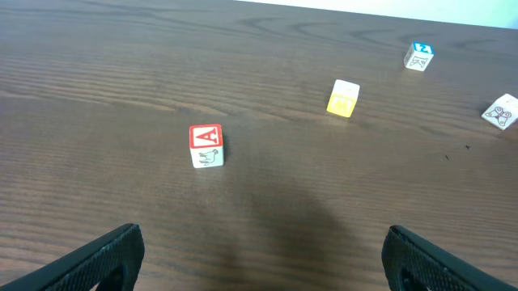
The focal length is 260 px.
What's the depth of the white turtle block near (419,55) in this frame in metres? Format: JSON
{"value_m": 0.398}
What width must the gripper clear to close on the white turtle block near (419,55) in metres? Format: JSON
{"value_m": 0.035}
